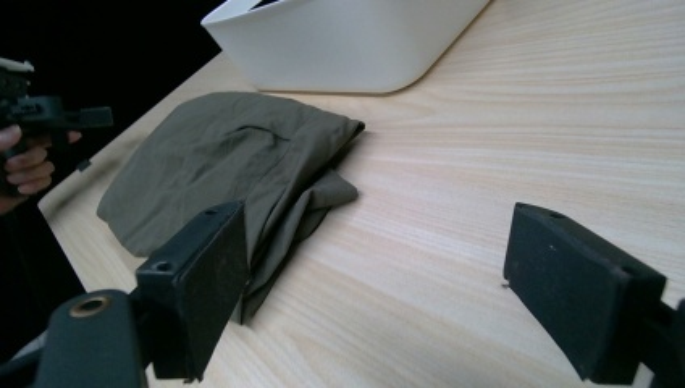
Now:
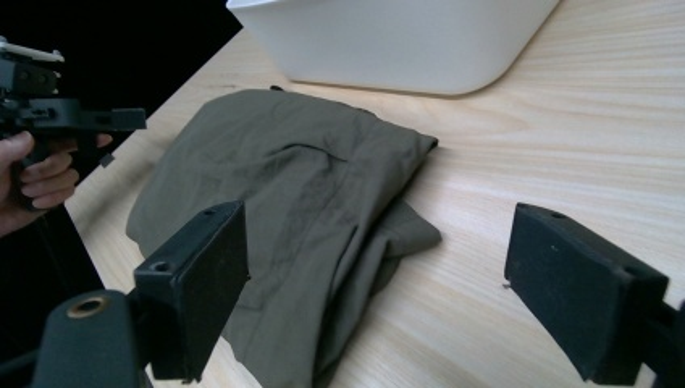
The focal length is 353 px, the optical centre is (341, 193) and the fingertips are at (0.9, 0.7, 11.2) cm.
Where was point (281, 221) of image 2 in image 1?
[229, 183]
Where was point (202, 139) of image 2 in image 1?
[172, 131]
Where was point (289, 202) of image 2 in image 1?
[237, 169]
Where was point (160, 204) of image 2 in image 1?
[130, 185]
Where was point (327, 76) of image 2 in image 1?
[286, 83]
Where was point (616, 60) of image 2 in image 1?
[501, 63]
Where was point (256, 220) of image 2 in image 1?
[208, 185]
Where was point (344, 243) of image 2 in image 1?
[277, 197]
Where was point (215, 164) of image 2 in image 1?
[180, 146]
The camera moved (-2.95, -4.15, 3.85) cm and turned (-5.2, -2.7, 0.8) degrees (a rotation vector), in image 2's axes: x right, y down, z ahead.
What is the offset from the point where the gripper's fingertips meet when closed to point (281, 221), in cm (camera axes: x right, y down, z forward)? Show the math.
Match in image 1: (229, 183)
Lens distortion: small
Without the rotation = (229, 183) rotated by (5.2, 2.7, -0.8) degrees = (246, 153)
Parallax in y = 153 - 221 = -68 px
Pixels from centre = 153 - 193 = -40 px
Depth = (focal length * move down - pixels from centre * move ahead) / parallax = (353 * (-4.15) - (-40) * 3.85) / (-68) = (-1464.95 - (-154)) / (-68) = -1310.95 / (-68) = 19.3 cm
Right of the camera = (x - centre x) * depth / focal length = (281 - 341) * 19.3 / 353 = -3.3 cm
Down from the camera = (y - centre y) * depth / focal length = (221 - 193) * 19.3 / 353 = 1.5 cm
Offset = (right, down, depth) - fingertips = (-3.3, 1.5, 19.3) - (0.9, 0.7, 11.2) = (-4.2, 0.8, 8.1) cm
Between the fingers? no
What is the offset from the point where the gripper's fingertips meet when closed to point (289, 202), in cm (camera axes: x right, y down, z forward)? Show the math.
Match in image 1: (237, 169)
Lens distortion: small
Without the rotation = (237, 169) rotated by (5.2, 2.7, -0.8) degrees = (253, 138)
Parallax in y = 138 - 202 = -64 px
Pixels from centre = 138 - 193 = -55 px
Depth = (focal length * move down - pixels from centre * move ahead) / parallax = (353 * (-4.15) - (-55) * 3.85) / (-64) = (-1464.95 - (-211.75)) / (-64) = -1253.2 / (-64) = 19.6 cm
Right of the camera = (x - centre x) * depth / focal length = (289 - 341) * 19.6 / 353 = -2.9 cm
Down from the camera = (y - centre y) * depth / focal length = (202 - 193) * 19.6 / 353 = 0.5 cm
Offset = (right, down, depth) - fingertips = (-2.9, 0.5, 19.6) - (0.9, 0.7, 11.2) = (-3.8, -0.2, 8.4) cm
Between the fingers? no
